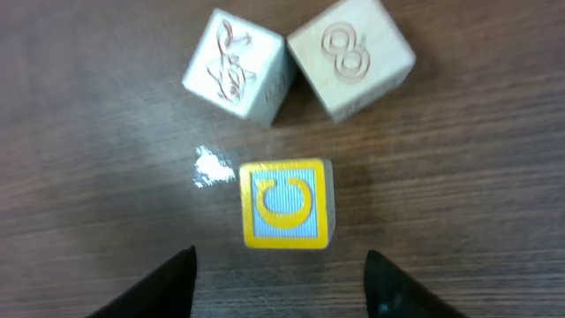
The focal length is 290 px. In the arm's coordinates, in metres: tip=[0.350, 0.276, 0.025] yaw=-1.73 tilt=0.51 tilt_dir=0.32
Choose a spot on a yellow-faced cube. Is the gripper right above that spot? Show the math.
Yellow-faced cube: pixel (287, 186)
Spot straight below the gripper: (297, 240)
Error right in the image: about 0.003 m
Error up in the image: about 0.026 m
Image right, in the arm's axes = (cos(yaw), sin(yaw)) = (cos(-1.73), sin(-1.73)) = (-0.159, -0.987)
Image up, in the arm's axes = (-sin(yaw), cos(yaw)) = (0.987, -0.159)
Move = error right * image right + error up * image up = 0.003 * (-0.159, -0.987) + 0.026 * (0.987, -0.159) = (0.025, -0.007) m
Goal = tip + move = (0.350, 0.276) + (0.025, -0.007) = (0.375, 0.269) m
Distance to move = sqrt(0.025^2 + (-0.007)^2) = 0.026 m
Lined up (within 0.02 m)? 0.026 >= 0.02, so no
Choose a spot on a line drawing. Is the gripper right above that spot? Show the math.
Line drawing: pixel (230, 75)
Spot straight below the gripper: (297, 240)
Error right in the image: about -0.017 m
Error up in the image: about 0.064 m
Image right, in the arm's axes = (cos(yaw), sin(yaw)) = (cos(-1.73), sin(-1.73)) = (-0.159, -0.987)
Image up, in the arm's axes = (-sin(yaw), cos(yaw)) = (0.987, -0.159)
Move = error right * image right + error up * image up = -0.017 * (-0.159, -0.987) + 0.064 * (0.987, -0.159) = (0.066, 0.007) m
Goal = tip + move = (0.350, 0.276) + (0.066, 0.007) = (0.416, 0.283) m
Distance to move = sqrt(0.066^2 + 0.007^2) = 0.066 m
Lined up (within 0.02 m)? 0.066 >= 0.02, so no
